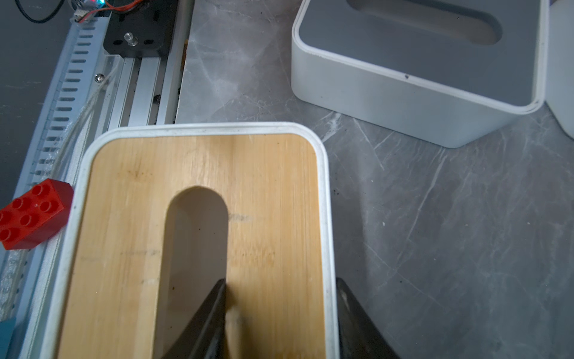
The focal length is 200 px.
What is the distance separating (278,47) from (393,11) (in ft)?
0.374

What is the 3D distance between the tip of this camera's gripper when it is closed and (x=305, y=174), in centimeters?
5.2

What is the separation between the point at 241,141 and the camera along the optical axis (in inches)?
4.14

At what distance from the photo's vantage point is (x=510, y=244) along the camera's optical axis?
0.561 feet

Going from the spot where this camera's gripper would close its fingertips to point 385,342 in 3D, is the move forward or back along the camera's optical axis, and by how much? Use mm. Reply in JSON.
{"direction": "back", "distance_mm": 34}

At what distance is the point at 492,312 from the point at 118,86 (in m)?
0.400

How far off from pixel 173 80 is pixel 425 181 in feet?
0.906

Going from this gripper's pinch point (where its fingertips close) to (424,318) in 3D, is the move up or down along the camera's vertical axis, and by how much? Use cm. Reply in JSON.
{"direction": "down", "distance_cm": 5.5}

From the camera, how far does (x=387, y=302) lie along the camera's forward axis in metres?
0.163

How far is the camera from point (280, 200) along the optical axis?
0.096 metres

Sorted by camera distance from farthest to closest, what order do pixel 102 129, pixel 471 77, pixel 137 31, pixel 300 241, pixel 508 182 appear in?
1. pixel 137 31
2. pixel 102 129
3. pixel 508 182
4. pixel 471 77
5. pixel 300 241

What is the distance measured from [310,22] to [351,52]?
1.56 inches

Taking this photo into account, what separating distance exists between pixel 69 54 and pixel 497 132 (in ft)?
1.519

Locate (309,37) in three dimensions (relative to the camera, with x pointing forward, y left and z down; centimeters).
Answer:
(15.5, -2.2, -9.9)

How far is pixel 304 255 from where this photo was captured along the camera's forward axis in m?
0.090

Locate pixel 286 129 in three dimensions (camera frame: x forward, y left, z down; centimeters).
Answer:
(10.5, -0.3, -2.2)

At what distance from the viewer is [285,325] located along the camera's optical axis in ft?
0.274

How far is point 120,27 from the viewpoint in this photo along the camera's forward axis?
0.754 ft

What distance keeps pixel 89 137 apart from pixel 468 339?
377 mm

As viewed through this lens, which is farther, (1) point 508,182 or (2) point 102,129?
(2) point 102,129

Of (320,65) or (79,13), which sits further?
(79,13)

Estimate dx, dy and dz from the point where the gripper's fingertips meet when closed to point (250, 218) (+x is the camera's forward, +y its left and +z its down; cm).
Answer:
(0.0, 1.5, -3.2)

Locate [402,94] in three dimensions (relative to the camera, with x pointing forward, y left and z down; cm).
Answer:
(15.8, -9.6, -5.9)

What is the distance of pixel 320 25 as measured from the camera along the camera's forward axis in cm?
15.7

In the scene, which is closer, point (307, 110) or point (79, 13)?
point (307, 110)

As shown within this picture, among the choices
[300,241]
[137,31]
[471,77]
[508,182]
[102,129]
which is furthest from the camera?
[137,31]

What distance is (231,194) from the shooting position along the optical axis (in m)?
0.099
